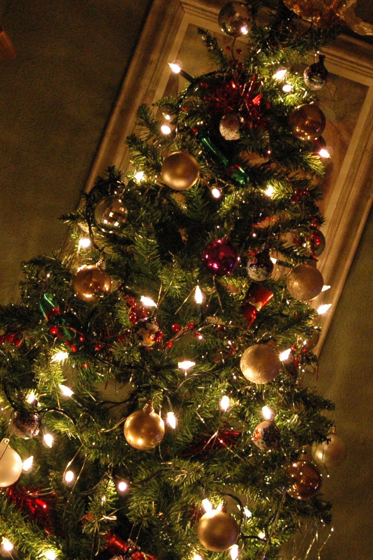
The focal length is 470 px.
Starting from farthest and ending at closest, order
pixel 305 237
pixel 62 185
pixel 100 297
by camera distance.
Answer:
pixel 62 185
pixel 305 237
pixel 100 297

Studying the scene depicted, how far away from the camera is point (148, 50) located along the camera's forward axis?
179cm

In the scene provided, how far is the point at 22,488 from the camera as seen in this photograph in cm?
122

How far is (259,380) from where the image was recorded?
104 centimetres

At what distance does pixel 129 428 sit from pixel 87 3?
1.58 metres

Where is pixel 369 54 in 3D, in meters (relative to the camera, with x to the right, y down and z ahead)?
(0.71, -0.87, 1.83)

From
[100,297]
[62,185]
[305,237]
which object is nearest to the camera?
[100,297]

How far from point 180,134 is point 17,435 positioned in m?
0.86

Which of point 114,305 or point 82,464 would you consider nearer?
point 114,305

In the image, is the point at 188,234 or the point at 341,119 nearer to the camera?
the point at 188,234

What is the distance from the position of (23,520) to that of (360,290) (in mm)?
1365

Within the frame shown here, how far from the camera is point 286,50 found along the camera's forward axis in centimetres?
119

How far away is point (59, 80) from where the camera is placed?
69.8 inches

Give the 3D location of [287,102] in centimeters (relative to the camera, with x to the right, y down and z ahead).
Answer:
(26, -46, 123)

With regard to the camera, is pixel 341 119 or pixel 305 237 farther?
pixel 341 119

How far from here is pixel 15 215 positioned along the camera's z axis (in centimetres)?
175

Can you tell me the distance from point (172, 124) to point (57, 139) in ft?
2.28

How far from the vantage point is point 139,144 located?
1196mm

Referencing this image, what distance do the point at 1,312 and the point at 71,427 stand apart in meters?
0.33

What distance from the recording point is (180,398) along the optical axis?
4.16 feet

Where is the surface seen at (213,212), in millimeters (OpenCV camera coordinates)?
(71, -176, 1233)

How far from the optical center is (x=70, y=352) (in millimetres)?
1102

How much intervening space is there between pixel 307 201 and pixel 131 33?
1.10 meters
